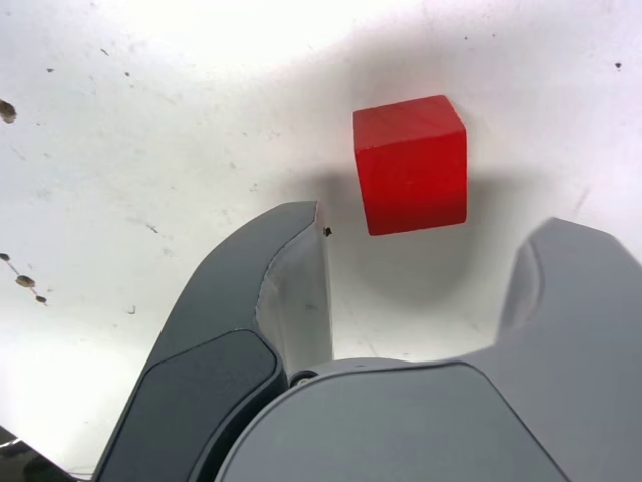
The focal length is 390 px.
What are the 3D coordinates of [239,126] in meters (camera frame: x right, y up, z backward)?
(-0.036, 0.053, -0.179)

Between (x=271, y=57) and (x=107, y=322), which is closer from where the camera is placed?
(x=271, y=57)

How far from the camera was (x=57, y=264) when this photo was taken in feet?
0.778

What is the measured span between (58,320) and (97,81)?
182 mm

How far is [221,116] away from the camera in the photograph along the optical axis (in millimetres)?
177

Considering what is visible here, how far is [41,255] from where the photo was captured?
0.767ft

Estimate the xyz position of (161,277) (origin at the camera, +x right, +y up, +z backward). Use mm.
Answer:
(-96, -22, -240)

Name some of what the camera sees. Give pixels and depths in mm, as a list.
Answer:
- red cube (411,162): 140 mm

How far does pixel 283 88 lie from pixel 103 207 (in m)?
0.119

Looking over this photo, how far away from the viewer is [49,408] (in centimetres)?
34.5

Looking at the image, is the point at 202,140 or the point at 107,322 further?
the point at 107,322

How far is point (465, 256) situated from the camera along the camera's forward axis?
218mm

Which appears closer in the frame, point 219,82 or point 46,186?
point 219,82

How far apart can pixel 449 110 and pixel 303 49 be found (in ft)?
0.208

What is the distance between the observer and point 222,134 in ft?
0.595

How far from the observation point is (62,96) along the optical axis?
17.4 centimetres

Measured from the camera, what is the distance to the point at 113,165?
19.4cm

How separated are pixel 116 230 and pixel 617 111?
0.827 feet
